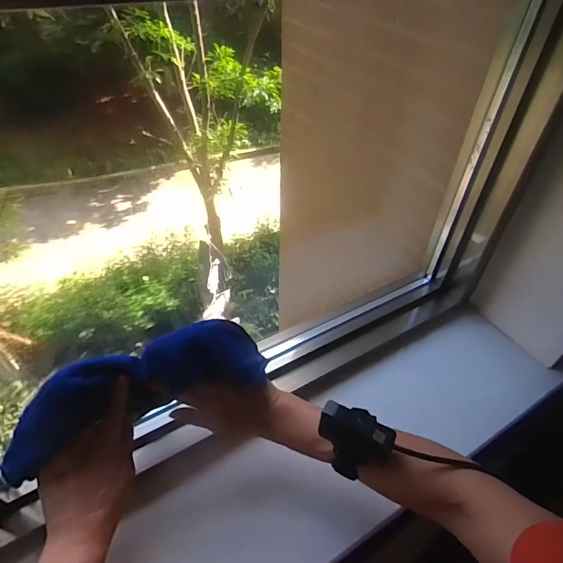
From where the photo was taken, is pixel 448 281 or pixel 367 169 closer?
pixel 448 281

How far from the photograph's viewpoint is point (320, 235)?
117.4cm

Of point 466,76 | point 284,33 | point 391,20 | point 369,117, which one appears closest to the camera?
point 466,76

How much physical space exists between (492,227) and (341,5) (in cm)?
55.3

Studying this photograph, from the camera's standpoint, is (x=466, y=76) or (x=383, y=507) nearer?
(x=383, y=507)

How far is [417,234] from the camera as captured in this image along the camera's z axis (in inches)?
30.08

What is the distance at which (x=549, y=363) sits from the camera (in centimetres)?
62.3

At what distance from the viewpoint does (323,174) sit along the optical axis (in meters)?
1.058

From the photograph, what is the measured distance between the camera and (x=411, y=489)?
0.359 metres

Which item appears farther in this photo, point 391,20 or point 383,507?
point 391,20

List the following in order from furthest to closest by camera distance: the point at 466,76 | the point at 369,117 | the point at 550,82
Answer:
the point at 369,117 > the point at 466,76 > the point at 550,82

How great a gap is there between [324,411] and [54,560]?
0.269 m

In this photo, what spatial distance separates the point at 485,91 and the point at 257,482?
57.5 centimetres

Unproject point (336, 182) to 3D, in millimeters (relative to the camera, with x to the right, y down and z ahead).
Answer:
(150, -271, 1008)

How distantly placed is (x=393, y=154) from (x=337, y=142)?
223mm

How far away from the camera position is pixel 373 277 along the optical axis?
0.978 metres

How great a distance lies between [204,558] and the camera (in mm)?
445

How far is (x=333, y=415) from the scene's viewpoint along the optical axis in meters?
0.379

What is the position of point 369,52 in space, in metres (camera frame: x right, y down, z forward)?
(0.176, -0.454, 0.723)

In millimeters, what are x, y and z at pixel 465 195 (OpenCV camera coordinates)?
(276, -130, 554)

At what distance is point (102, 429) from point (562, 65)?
622 mm

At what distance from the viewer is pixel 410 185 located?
735 millimetres

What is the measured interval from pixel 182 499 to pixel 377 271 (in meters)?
0.670
